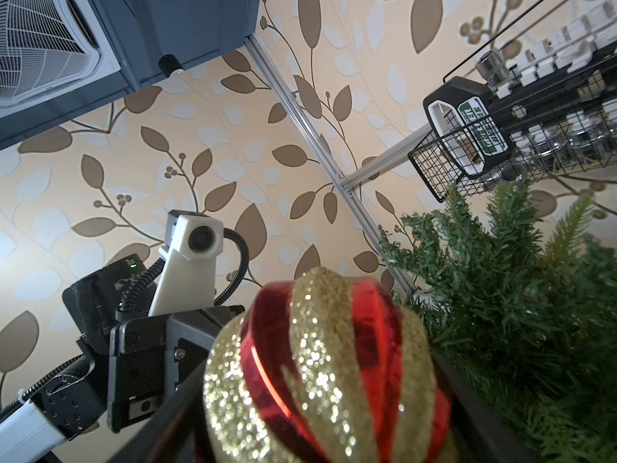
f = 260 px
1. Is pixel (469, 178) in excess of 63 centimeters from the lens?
no
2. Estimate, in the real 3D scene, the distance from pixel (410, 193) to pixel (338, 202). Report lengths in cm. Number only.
27.4
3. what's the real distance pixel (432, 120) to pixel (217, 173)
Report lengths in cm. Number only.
61.2
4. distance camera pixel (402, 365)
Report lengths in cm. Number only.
6.5
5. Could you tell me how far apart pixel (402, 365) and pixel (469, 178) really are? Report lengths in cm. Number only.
37.7
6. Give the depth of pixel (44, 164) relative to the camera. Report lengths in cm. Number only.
65.3
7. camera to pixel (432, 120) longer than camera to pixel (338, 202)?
no
